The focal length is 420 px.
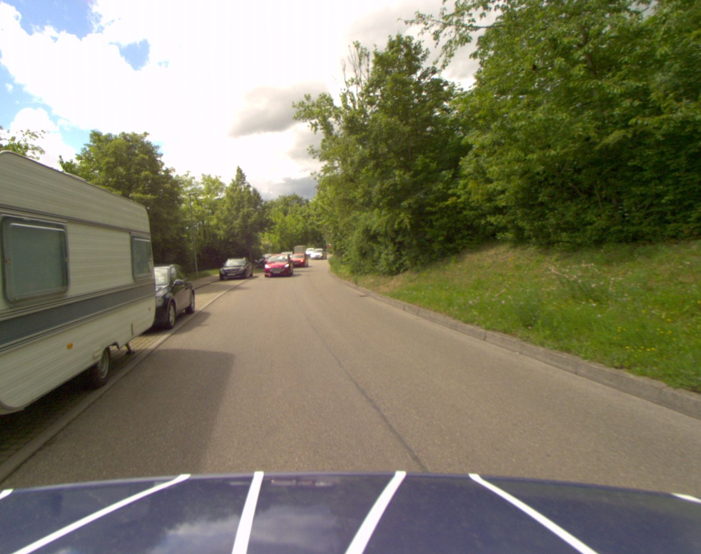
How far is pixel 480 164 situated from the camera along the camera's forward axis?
1247 centimetres

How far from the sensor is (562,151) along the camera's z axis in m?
8.50

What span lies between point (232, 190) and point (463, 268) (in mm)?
27705

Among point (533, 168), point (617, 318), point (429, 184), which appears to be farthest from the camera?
point (429, 184)

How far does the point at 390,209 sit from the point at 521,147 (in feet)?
21.8

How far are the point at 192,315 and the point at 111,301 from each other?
666cm

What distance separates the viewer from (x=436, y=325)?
9.41m

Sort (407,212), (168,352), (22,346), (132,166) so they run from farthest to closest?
(132,166) > (407,212) > (168,352) > (22,346)

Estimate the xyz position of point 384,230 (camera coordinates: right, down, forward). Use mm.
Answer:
(1161, -1883, 17300)

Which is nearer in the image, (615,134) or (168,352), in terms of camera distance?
(168,352)

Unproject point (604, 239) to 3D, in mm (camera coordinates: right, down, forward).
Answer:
(4976, -787, 9870)

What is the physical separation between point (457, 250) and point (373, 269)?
5.71 metres

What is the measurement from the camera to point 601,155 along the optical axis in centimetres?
891

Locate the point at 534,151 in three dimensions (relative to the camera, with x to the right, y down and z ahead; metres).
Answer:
(4.09, -2.93, 10.81)

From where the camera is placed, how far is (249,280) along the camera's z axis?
2707 centimetres

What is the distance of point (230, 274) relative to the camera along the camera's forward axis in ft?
86.8

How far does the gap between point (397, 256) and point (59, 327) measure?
14.2 metres

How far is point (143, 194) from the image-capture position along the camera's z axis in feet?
58.9

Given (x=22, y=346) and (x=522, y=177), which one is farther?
(x=522, y=177)

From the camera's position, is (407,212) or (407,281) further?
(407,212)

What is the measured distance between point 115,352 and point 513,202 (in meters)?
9.51

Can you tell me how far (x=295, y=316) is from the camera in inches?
464

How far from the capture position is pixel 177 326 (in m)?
9.91
